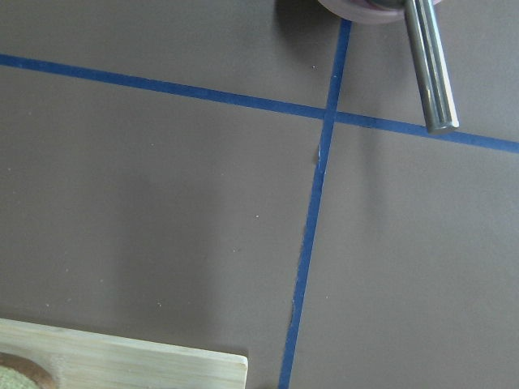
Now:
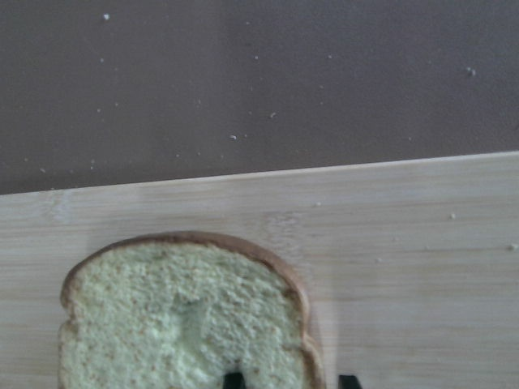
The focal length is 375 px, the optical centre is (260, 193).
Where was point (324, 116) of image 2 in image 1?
[91, 308]
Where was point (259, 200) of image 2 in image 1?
[47, 345]
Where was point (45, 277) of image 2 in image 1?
out of view
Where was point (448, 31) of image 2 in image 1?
[153, 285]
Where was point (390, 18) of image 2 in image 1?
[130, 272]
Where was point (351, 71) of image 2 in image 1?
[108, 291]
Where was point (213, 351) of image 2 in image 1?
out of view
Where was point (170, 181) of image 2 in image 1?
[4, 324]
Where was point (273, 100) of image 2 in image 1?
[69, 294]
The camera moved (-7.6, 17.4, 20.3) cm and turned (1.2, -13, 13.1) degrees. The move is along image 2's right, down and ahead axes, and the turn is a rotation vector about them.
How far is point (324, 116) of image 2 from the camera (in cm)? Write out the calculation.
In image 1: (91, 308)
Lens distortion: small
Without the rotation = (91, 308) rotated by (-1.2, 13, -13.1) degrees = (213, 333)
Shift in y = 333 - 116 = 217 px
Pixels from centre = 333 - 193 = 140 px
Depth = (focal length * move down - pixels from centre * move ahead) / shift = (375 * 17.4 - 140 * 20.3) / 217 = (6525 - 2842) / 217 = 3683 / 217 = 17.0 cm
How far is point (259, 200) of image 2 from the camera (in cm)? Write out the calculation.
In image 1: (47, 345)
Lens distortion: small
Without the rotation = (47, 345) rotated by (-1.2, 13, -13.1) degrees = (183, 373)
Shift in y = 373 - 200 = 173 px
Pixels from centre = 373 - 193 = 180 px
Depth = (focal length * move down - pixels from centre * move ahead) / shift = (375 * 17.4 - 180 * 20.3) / 173 = (6525 - 3654) / 173 = 2871 / 173 = 16.6 cm
